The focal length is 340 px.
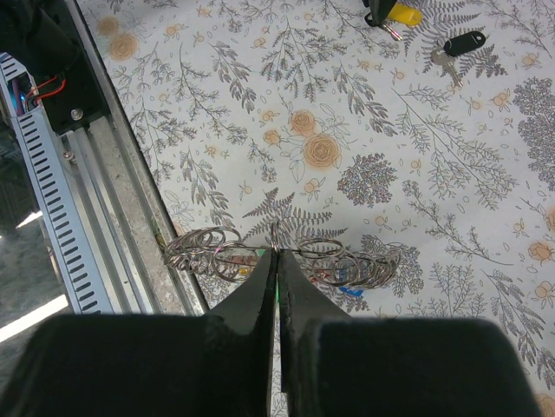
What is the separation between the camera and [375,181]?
360 millimetres

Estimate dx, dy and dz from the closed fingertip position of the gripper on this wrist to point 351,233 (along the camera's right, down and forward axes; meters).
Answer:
(0.074, 0.003, 0.201)

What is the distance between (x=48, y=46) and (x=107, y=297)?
288 millimetres

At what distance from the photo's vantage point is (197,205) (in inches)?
14.71

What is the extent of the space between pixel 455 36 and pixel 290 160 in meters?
0.240

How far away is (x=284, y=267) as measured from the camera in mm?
118

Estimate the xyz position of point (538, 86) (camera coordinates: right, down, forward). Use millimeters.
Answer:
(280, -137, 364)

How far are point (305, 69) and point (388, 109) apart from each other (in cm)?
10.6

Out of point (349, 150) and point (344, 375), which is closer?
point (344, 375)

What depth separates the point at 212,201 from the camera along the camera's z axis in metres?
0.373

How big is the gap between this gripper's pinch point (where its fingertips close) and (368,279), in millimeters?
212

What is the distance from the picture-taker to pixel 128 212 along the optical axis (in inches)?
14.96

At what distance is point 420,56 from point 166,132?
305mm

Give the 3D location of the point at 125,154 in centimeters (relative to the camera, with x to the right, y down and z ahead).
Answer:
(-18.2, -6.8, 39.6)

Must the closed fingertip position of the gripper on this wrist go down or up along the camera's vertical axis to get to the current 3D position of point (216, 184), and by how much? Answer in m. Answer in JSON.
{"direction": "up", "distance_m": 0.049}

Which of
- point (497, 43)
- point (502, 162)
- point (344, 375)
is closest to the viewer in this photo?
point (344, 375)

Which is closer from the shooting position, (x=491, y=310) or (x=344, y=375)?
(x=344, y=375)

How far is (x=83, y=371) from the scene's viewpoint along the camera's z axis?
1.22 inches

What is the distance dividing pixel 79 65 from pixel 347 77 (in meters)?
0.327

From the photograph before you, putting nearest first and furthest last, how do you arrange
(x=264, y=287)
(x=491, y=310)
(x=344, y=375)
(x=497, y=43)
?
(x=344, y=375) < (x=264, y=287) < (x=491, y=310) < (x=497, y=43)

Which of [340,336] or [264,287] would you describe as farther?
[264,287]

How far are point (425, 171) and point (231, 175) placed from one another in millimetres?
207

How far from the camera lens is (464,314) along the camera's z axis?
0.324m

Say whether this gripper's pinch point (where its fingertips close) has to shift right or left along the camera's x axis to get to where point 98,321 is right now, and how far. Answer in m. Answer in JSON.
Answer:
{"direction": "left", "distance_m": 0.018}

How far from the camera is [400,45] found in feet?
1.282

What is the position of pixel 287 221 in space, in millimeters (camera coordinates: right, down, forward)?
(7, 10, 360)

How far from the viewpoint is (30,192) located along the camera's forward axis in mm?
397
